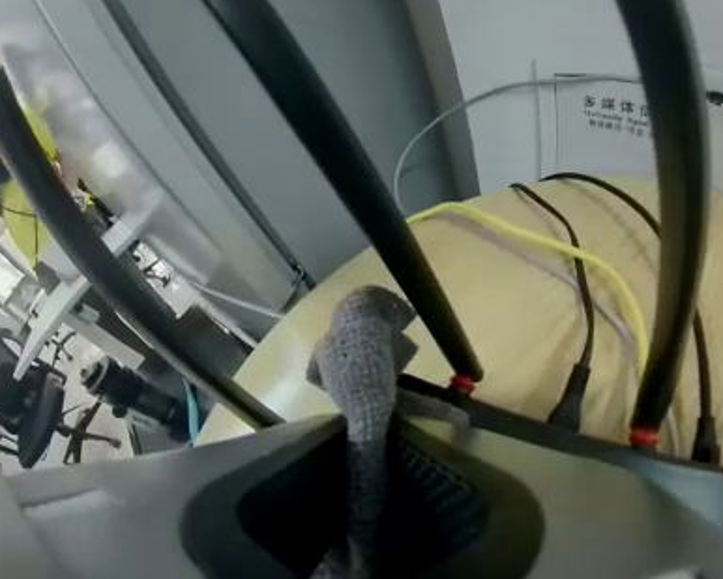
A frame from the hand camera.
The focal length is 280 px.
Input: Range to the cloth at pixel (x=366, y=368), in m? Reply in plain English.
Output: Relative to the camera, the cloth at pixel (x=366, y=368) sits at a depth of 0.101 meters.
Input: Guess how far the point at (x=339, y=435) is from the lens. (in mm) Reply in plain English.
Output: From where the picture was taken, the point at (x=339, y=435) is about 91 millimeters away.
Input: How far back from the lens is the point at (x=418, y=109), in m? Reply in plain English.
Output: In this image, the depth of the point at (x=418, y=109) is roughly 0.497 meters.
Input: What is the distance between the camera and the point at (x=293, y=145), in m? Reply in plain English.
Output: From the viewpoint of this photo, the point at (x=293, y=145) is 0.288 meters away.
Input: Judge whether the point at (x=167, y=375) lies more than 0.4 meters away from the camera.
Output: yes
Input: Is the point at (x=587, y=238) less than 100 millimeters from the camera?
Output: no
